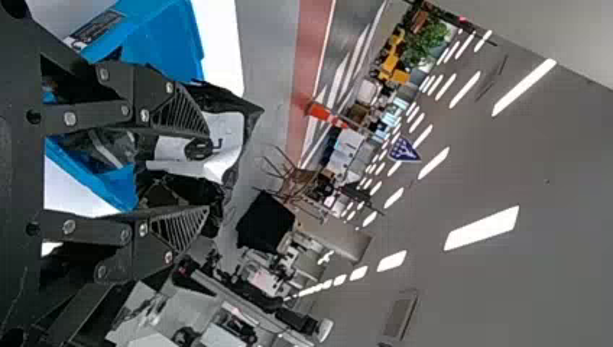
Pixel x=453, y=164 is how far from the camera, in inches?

Roughly 201.5 inches.

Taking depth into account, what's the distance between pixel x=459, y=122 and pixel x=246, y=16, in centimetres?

Approximately 505.5 centimetres.

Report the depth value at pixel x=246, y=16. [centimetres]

Approximately 215.6 centimetres.

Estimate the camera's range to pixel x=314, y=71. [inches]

169.9 inches from the camera.

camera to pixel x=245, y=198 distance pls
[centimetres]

Roughly 441.4 centimetres.

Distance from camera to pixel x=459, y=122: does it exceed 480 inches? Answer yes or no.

no

